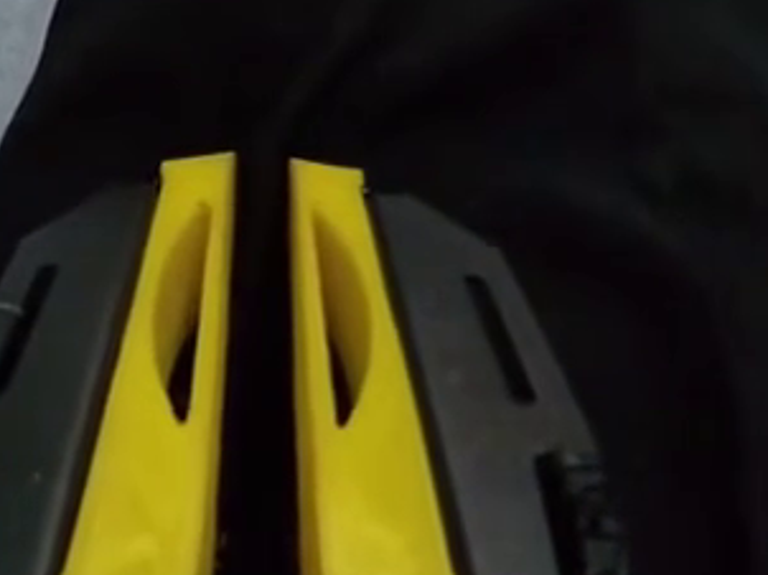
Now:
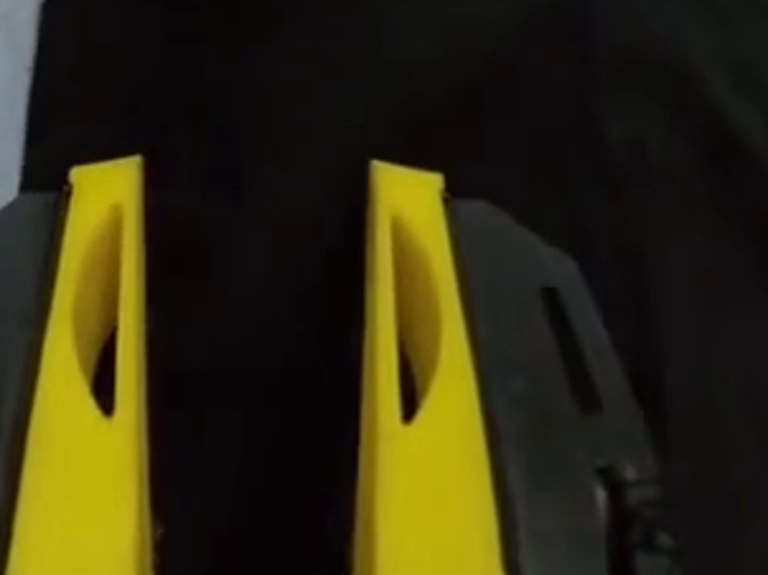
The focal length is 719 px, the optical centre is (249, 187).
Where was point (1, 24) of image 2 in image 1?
out of view
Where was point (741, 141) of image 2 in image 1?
out of view
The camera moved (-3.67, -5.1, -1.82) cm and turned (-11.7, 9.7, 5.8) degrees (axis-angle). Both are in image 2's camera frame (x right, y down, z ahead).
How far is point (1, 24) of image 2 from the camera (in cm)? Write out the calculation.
Same point in image 1: out of view, so can't triangulate
Depth by eye ≈ 19.0 cm
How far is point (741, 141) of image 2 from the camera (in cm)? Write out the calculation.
Same point in image 1: out of view, so can't triangulate
Depth by eye ≈ 26.5 cm
